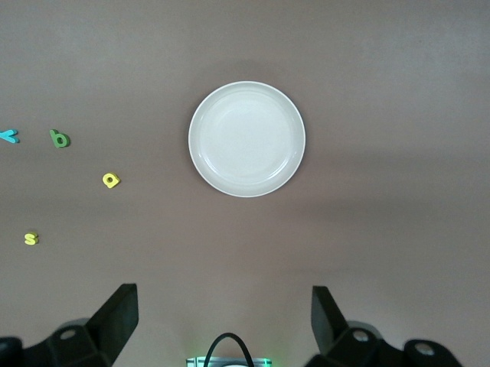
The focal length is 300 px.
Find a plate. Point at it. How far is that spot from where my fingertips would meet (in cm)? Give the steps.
Where the fingertips would meet: pixel (227, 292), depth: about 16.4 cm
Plate: pixel (247, 139), depth: about 52.1 cm
Forward = object depth - fingertip depth = 52.1 - 16.4 = 35.7 cm
Right of the fingertips: about 1.2 cm
Down from the fingertips: about -13.9 cm
Distance = sqrt(forward^2 + right^2 + down^2) = sqrt(35.7^2 + 1.2^2 + (-13.9)^2) = 38.3 cm
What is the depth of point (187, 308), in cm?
63.6
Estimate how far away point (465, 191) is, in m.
0.556
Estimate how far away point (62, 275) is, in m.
0.611
